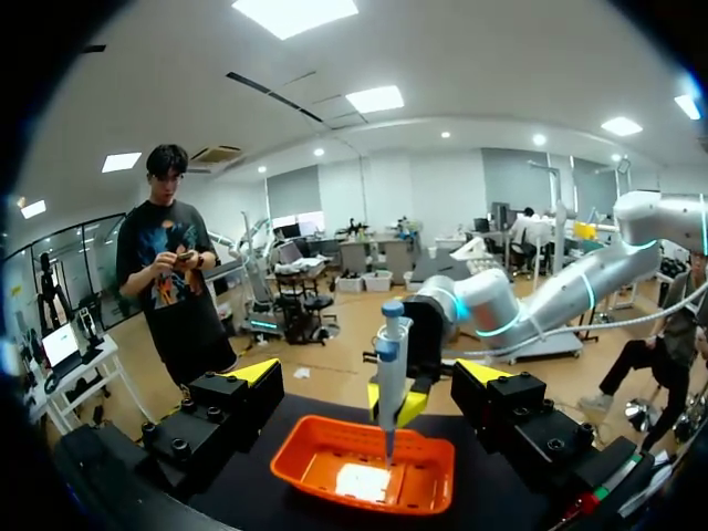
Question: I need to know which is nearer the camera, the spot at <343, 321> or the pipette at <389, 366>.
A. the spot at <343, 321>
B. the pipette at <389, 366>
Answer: B

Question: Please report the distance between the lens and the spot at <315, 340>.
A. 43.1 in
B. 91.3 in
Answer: B

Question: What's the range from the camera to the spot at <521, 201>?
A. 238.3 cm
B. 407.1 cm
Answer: B

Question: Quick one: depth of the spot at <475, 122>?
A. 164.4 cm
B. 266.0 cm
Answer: B

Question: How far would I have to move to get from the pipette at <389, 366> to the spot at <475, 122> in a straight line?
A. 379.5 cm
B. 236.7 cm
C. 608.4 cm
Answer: A

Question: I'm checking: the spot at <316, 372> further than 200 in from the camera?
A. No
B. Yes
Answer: A

